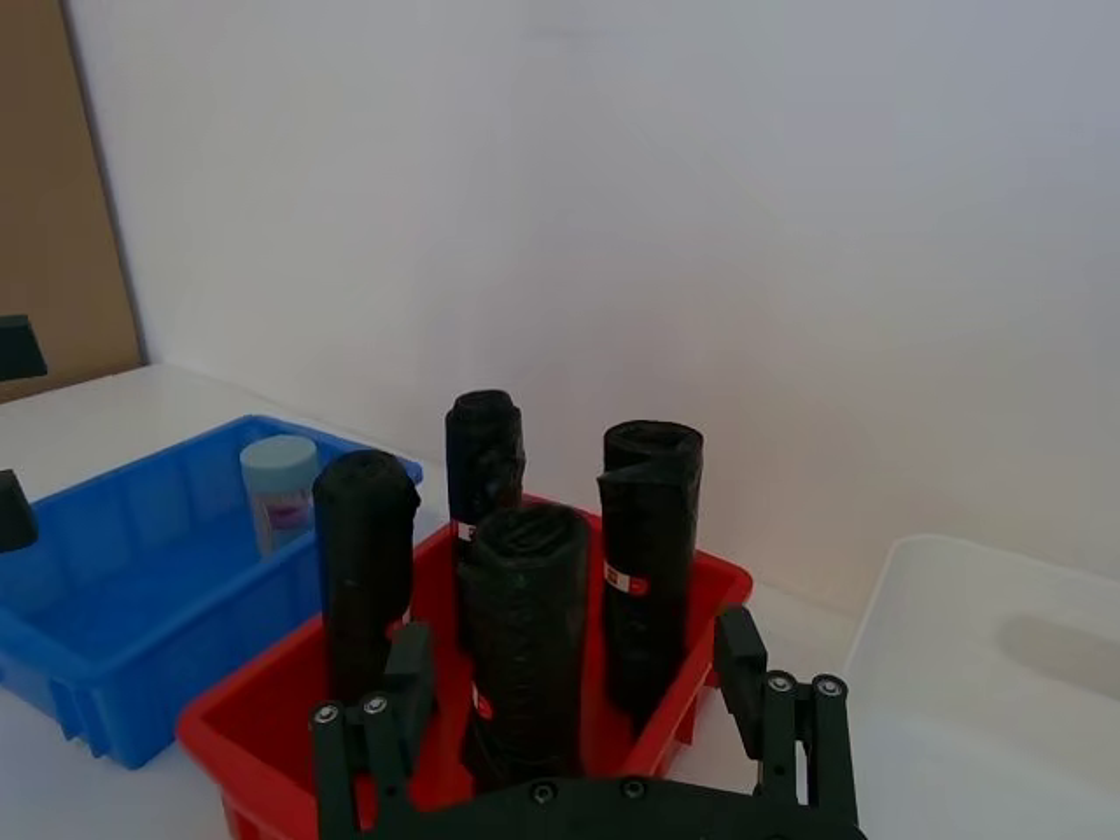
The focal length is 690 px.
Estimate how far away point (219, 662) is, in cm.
36.4
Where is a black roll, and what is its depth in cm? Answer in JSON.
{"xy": [527, 576], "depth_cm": 23.5}
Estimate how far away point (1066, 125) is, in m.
0.316
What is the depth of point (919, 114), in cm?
34.5
